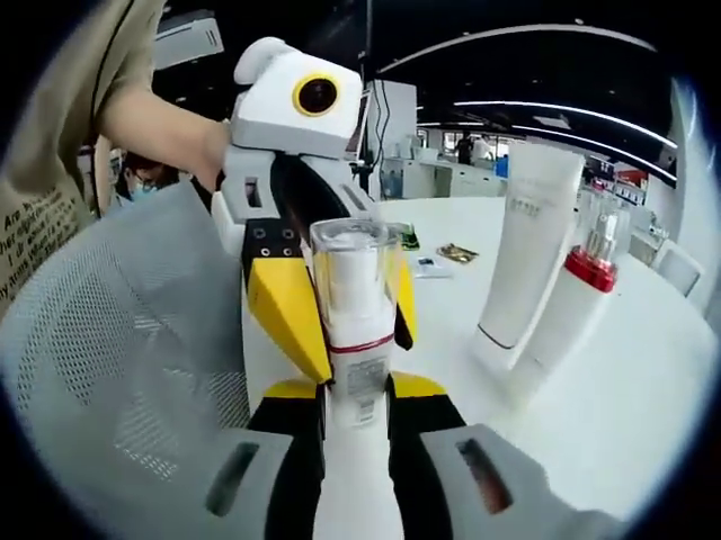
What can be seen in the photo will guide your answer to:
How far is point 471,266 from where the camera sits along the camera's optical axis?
35.7 centimetres

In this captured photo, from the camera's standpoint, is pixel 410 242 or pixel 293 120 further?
pixel 410 242

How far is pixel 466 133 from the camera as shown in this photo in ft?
14.675

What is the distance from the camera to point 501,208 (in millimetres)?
770

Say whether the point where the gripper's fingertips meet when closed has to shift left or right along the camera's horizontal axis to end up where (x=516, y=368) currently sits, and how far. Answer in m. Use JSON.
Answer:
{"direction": "right", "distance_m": 0.113}

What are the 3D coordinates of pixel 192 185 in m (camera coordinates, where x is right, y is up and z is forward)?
(-0.270, 0.138, 0.299)

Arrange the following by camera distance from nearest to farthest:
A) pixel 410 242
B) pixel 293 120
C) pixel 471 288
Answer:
pixel 293 120, pixel 471 288, pixel 410 242

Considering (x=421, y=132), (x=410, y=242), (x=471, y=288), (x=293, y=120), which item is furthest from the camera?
(x=421, y=132)

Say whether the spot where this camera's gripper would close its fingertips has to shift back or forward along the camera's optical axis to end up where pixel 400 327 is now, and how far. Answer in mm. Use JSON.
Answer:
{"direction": "back", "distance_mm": 29}

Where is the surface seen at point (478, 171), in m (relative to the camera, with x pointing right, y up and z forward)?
(1.463, 1.199, 2.443)

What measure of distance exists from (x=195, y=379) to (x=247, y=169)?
0.212 meters

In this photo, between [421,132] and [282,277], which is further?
[421,132]

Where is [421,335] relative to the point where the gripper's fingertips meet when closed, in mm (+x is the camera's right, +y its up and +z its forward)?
(53, -11, 99)

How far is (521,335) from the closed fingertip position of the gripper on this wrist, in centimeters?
11.9

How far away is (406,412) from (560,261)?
0.439 feet

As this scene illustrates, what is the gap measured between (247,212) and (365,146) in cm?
70.5

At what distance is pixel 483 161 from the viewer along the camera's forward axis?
3489 millimetres

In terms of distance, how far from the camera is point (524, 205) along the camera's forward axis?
0.129 metres

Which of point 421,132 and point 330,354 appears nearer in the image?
point 330,354

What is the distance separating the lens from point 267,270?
8.1 cm

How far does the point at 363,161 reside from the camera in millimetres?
693

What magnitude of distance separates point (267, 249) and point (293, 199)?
0.081 m

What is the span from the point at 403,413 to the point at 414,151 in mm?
4105

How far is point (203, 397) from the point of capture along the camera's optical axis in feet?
0.544

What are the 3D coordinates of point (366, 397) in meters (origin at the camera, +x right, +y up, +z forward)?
(0.004, -0.056, 0.094)

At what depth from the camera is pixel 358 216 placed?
0.132 metres

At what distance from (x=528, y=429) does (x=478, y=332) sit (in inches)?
4.08
